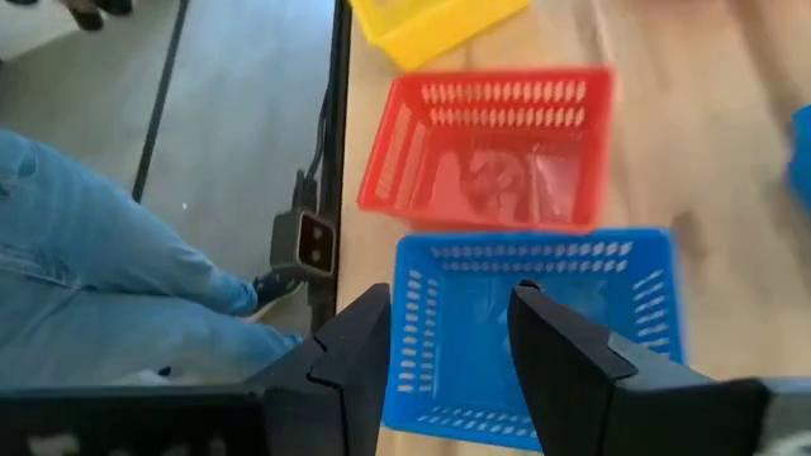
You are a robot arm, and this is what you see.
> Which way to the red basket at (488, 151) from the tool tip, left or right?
right
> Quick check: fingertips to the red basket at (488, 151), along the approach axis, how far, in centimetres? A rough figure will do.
23 cm
